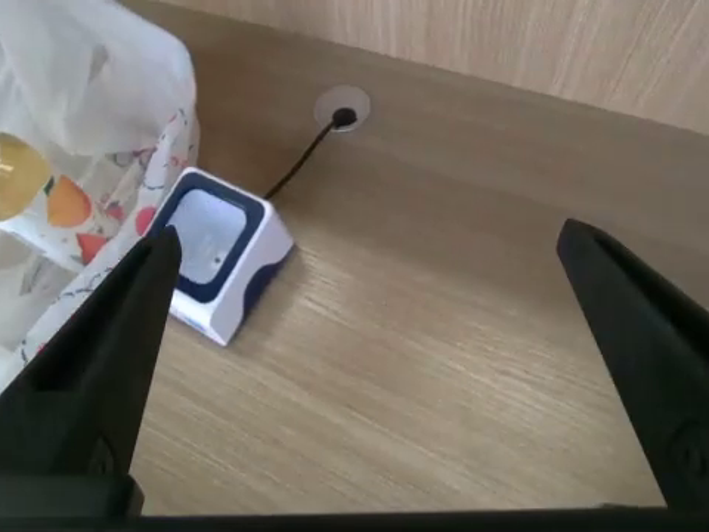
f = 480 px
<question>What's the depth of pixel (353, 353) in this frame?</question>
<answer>Approximately 15.2 in.</answer>
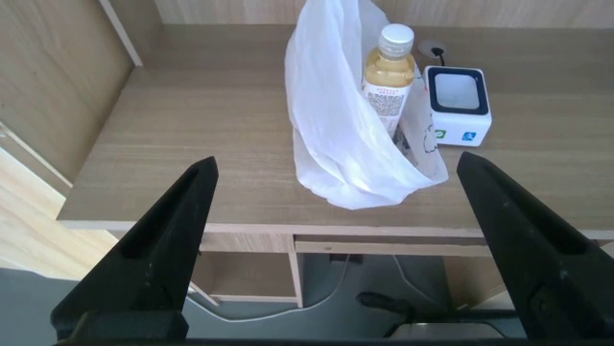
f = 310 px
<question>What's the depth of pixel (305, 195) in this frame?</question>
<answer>Approximately 17.6 in.</answer>
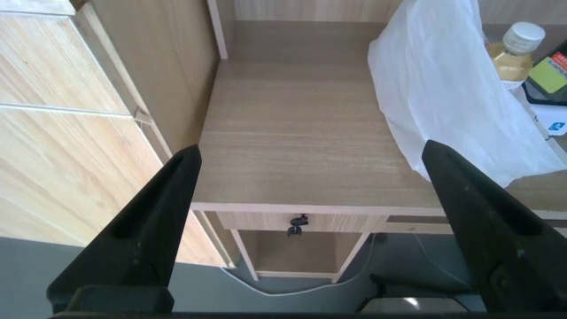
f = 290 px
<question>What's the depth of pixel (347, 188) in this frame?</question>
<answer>Approximately 17.1 in.</answer>
